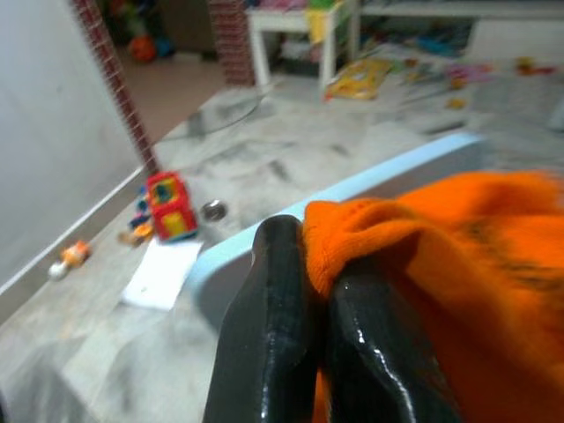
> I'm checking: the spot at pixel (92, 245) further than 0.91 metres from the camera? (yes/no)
yes
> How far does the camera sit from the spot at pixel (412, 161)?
roughly 0.363 metres
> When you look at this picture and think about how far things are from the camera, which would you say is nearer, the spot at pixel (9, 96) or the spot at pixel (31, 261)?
the spot at pixel (9, 96)
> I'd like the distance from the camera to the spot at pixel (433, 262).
roughly 0.076 metres
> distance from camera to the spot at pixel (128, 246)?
roughly 1.165 metres
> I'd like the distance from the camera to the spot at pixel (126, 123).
roughly 1.222 metres
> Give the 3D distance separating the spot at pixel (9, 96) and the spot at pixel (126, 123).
roughly 0.352 metres
